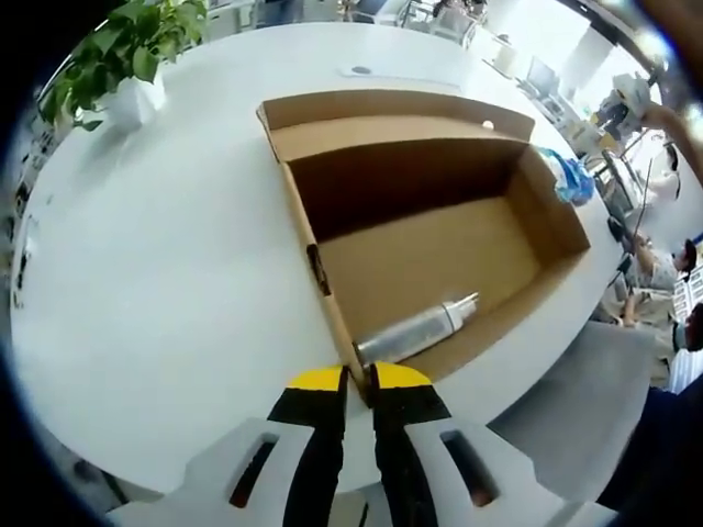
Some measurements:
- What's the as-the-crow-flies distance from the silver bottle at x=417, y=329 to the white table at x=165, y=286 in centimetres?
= 24.5
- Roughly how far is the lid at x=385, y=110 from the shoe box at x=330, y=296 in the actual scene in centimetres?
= 28.1
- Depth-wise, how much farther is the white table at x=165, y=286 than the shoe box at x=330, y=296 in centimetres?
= 5.7
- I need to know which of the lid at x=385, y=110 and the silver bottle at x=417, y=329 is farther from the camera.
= lid
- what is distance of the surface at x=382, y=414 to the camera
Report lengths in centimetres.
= 6.6
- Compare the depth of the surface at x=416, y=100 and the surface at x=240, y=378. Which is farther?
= surface at x=416, y=100
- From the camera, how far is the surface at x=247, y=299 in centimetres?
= 18.7
